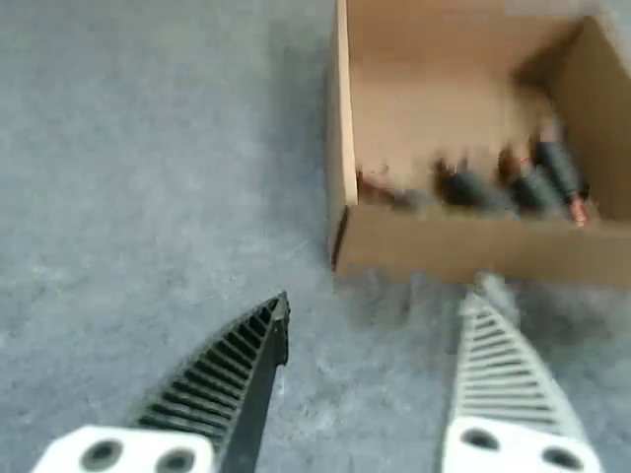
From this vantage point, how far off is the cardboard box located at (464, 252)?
Approximately 0.182 meters.
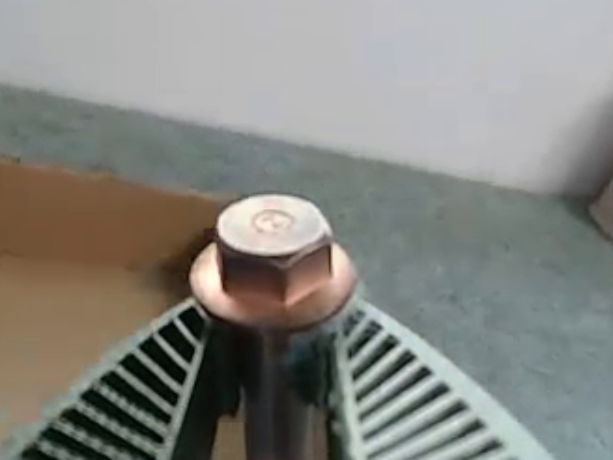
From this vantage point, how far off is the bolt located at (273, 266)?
Approximately 0.104 meters.
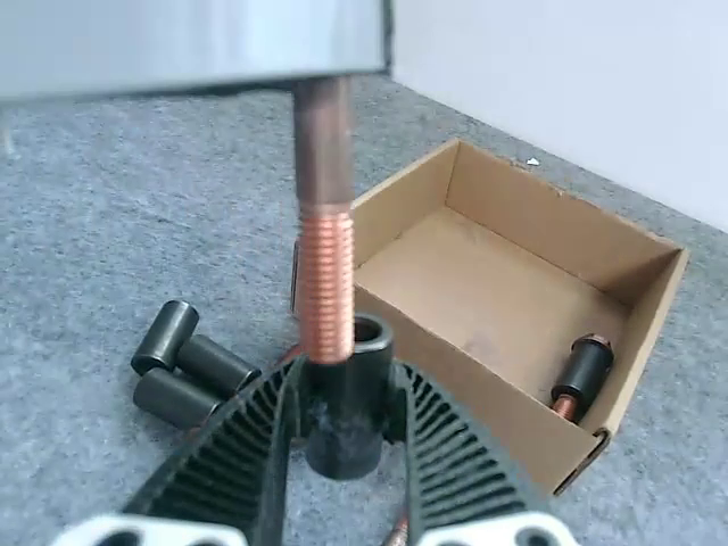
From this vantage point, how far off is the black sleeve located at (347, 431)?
Approximately 0.111 meters.
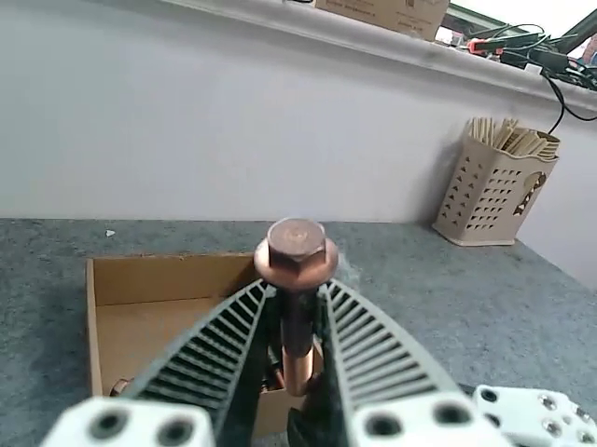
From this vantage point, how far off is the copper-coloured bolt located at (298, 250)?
Approximately 0.098 meters.
